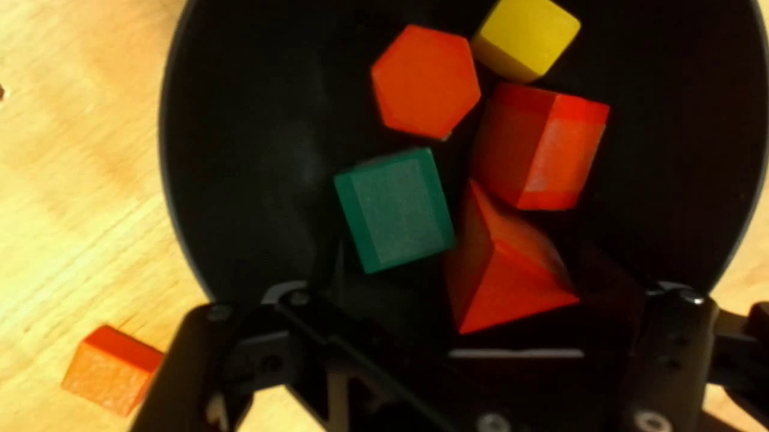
the red hexagon at (426, 81)_width:
0.038 m.
width (the red block at (544, 150)):
0.044 m.
the red wedge at (510, 288) to the red hexagon at (426, 81) dist:
0.075 m.
